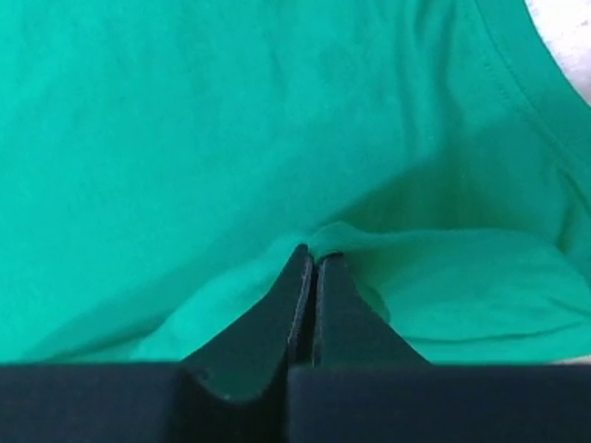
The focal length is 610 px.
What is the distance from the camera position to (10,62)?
32.9cm

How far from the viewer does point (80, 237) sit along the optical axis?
33.7 centimetres

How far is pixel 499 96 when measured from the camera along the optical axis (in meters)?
0.249

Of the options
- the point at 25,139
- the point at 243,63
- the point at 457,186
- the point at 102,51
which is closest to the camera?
the point at 457,186

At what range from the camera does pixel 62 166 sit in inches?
13.05

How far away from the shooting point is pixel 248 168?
29.5 cm

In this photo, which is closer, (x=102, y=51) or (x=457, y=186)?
(x=457, y=186)

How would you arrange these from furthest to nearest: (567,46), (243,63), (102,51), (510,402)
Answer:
(102,51)
(243,63)
(567,46)
(510,402)

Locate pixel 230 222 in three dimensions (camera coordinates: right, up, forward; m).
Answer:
(-0.032, 0.000, 0.304)

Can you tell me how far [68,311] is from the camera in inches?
13.77

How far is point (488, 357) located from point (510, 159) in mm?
87

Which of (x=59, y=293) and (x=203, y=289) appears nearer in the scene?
(x=203, y=289)

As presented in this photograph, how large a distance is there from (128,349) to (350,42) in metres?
0.203

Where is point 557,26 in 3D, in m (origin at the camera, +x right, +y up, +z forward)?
(0.109, 0.080, 0.237)

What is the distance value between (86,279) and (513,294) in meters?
0.225

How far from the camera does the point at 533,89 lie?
24.4 cm

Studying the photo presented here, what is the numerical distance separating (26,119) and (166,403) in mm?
331

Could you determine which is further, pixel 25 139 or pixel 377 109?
pixel 25 139

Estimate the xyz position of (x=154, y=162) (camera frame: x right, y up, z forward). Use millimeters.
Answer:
(-71, 30, 312)

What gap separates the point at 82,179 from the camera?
0.328 meters

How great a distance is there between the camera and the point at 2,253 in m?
0.357

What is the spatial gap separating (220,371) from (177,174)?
23.9 centimetres

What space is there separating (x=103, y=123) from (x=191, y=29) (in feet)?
0.228
